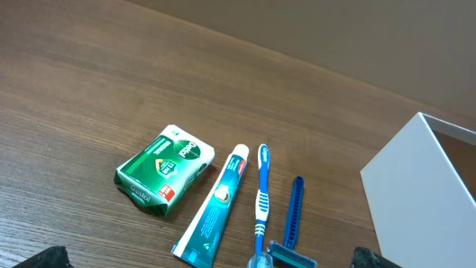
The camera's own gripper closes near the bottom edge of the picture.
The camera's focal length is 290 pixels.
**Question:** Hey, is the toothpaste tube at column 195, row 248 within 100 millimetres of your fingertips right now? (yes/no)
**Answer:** no

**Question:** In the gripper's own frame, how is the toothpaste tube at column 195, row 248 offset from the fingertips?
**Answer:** left: 12 millimetres; down: 98 millimetres; forward: 110 millimetres

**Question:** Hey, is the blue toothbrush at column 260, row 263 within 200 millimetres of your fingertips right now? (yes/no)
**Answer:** yes

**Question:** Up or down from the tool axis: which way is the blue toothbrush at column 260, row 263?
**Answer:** down

